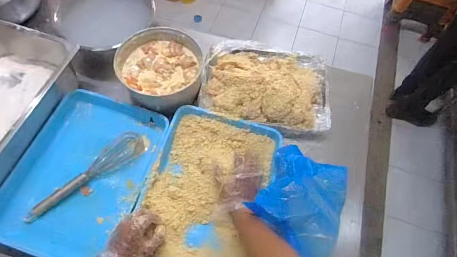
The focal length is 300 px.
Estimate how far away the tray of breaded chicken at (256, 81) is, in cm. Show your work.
Edges: (201, 74), (329, 104)
Physical size ~ 37.8 cm
Size in pixels = sqrt((329 - 201)**2 + (104 - 74)**2) = 131 px
Distance = focal length * physical size / size in pixels = 300 * 37.8 / 131 = 86.6 cm
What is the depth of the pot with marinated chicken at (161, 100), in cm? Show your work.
Edges: (113, 63), (202, 63)
Physical size ~ 25.4 cm
Size in pixels = 202 - 113 = 89 px
Distance = focal length * physical size / size in pixels = 300 * 25.4 / 89 = 85.6 cm
